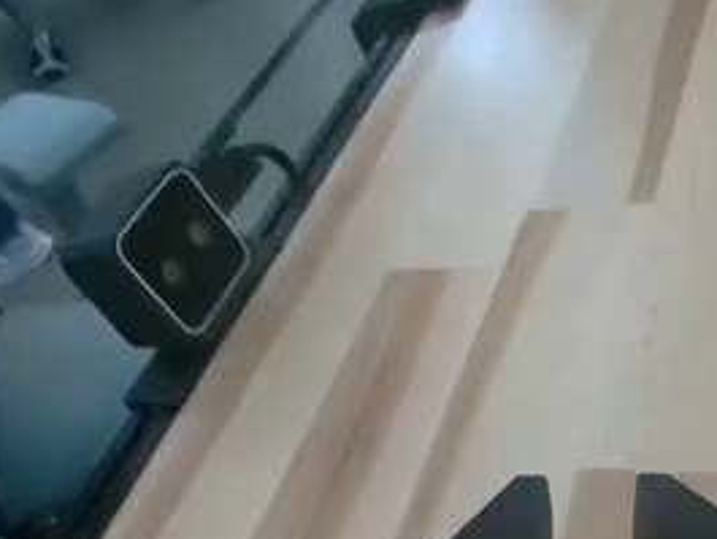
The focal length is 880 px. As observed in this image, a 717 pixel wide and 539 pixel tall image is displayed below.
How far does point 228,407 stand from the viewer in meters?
0.288

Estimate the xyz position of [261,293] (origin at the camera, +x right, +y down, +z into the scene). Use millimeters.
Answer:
(-33, 9, 326)

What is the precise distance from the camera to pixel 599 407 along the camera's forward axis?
0.221 meters

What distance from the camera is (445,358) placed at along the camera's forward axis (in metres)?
0.260

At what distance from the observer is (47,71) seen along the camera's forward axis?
331.1cm

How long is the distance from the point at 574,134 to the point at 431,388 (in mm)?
119

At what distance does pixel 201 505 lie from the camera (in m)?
0.261

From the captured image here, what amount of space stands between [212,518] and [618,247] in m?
0.143

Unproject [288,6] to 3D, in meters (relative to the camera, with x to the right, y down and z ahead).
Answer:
(-0.203, -0.812, 2.928)

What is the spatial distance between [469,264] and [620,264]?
0.170 feet

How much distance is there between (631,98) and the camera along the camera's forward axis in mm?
318

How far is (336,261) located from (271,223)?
1.43 inches

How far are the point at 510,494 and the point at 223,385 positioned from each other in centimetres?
20.9

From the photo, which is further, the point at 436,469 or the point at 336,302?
the point at 336,302

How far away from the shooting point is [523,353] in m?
0.248

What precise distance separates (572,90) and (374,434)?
165 mm

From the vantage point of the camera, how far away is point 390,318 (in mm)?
285

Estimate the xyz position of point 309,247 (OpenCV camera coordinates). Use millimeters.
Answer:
(-16, -7, 335)

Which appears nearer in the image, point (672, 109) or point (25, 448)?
point (672, 109)

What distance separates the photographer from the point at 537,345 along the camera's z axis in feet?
0.814

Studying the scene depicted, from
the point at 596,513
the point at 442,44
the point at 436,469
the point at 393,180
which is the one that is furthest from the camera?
the point at 442,44

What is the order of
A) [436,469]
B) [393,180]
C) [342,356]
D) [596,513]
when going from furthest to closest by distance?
[393,180] → [342,356] → [436,469] → [596,513]

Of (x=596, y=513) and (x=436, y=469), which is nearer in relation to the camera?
(x=596, y=513)
